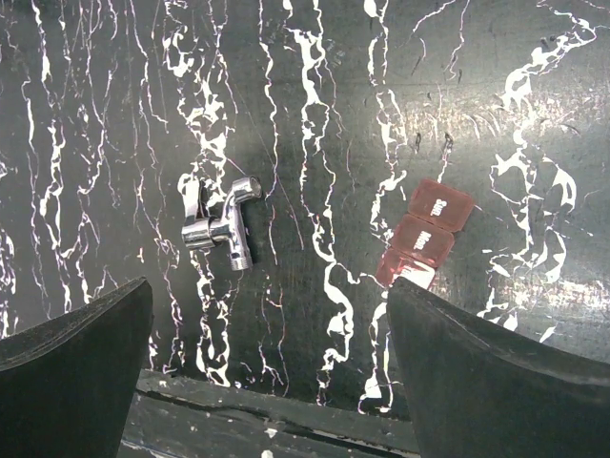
Tell me the distance from the viewpoint to the spot at x=72, y=296.
Options: 1.105m | 0.729m | 0.481m | 0.317m
-> 0.481m
Depth of the spot at x=356, y=357 from the viewer?
Options: 0.361m | 0.773m
-> 0.361m
How much more distant from the viewpoint is the spot at x=201, y=285 than the spot at x=526, y=147?
Options: 0.229m | 0.112m
-> 0.112m
What's the depth to the spot at x=37, y=54?
Options: 0.453m | 0.768m
-> 0.453m
